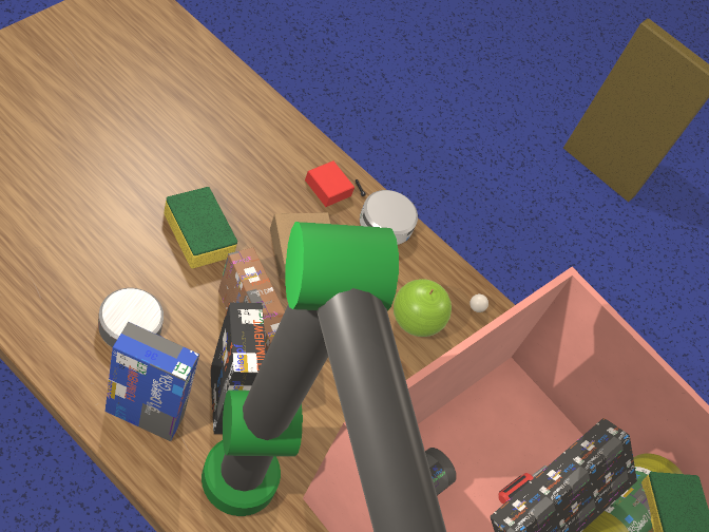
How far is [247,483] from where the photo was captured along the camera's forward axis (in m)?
1.266

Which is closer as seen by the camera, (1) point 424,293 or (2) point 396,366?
(2) point 396,366

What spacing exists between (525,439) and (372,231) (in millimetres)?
689

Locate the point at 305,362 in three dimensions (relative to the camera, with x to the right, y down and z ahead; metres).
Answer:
(-0.046, 0.090, 0.981)

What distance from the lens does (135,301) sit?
4.580 ft

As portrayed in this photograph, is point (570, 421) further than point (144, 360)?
Yes

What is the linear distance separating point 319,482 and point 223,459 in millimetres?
121

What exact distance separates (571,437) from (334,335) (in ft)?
2.406

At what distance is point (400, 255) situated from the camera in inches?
62.77

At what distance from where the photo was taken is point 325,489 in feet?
4.174

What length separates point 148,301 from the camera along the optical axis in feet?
4.596

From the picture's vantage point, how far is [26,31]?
5.460 ft

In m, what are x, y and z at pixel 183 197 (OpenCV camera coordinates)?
(-0.247, -0.098, 1.507)

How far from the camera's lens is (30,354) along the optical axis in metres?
1.354

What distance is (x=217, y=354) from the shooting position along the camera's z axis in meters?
1.344

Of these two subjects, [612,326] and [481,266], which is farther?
[481,266]

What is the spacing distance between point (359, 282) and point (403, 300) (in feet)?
2.067
